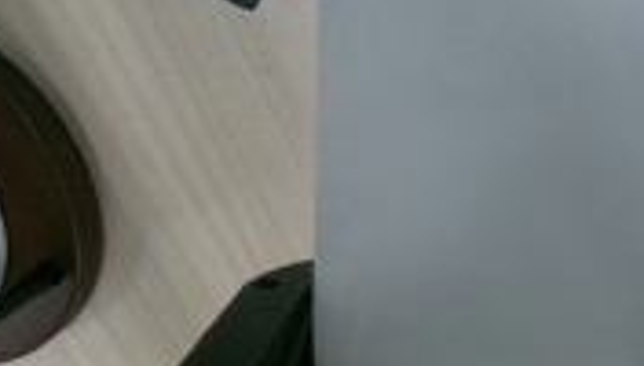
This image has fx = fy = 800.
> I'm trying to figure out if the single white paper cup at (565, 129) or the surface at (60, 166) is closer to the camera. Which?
The single white paper cup at (565, 129), by the look of it.
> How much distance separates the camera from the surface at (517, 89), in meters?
About 0.053 meters from the camera.
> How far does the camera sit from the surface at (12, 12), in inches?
Somewhere near 9.0 inches.
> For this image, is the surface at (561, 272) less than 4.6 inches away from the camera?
yes
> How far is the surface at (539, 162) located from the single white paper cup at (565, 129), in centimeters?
Approximately 0.3 centimeters.
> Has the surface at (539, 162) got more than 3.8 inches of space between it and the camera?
no
